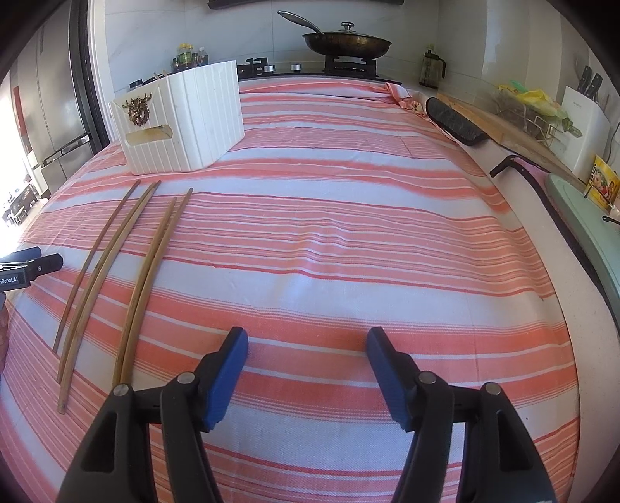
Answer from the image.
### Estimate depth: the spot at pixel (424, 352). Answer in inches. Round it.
The depth is 4 in.

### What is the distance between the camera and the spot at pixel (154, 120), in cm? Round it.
19 cm.

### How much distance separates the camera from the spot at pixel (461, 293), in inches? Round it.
Approximately 5 in.

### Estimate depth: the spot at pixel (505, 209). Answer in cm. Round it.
Looks like 19 cm.

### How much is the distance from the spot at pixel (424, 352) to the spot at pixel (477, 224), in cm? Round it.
About 14 cm apart.

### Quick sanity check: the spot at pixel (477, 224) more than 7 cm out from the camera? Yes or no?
Yes

